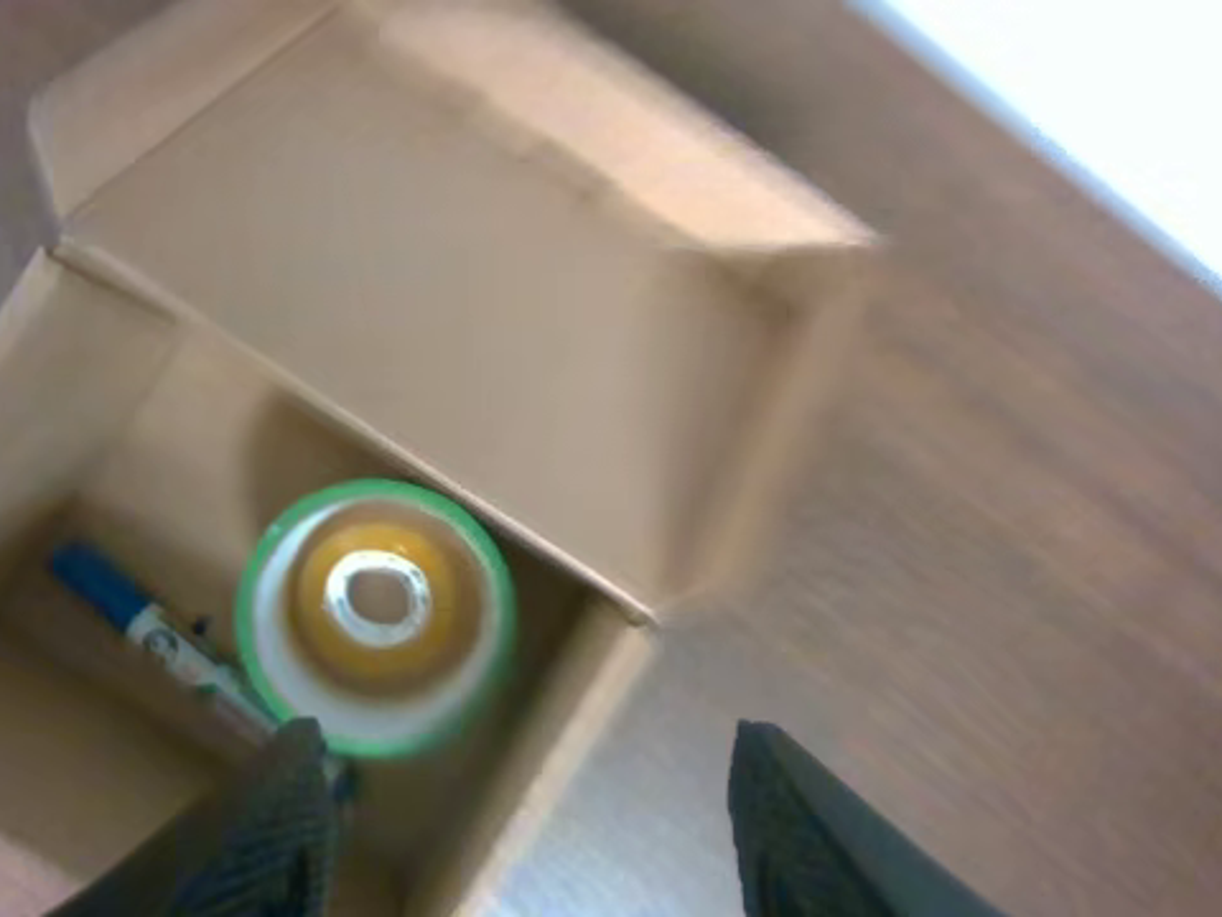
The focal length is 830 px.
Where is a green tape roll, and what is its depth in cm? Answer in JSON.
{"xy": [375, 727], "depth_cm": 28.9}
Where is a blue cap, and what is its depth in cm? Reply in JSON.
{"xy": [80, 564], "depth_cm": 30.4}
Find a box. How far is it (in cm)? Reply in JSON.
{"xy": [398, 276], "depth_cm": 25.8}
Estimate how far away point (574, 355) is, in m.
0.269
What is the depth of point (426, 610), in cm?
31.1
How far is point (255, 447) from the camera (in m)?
0.317
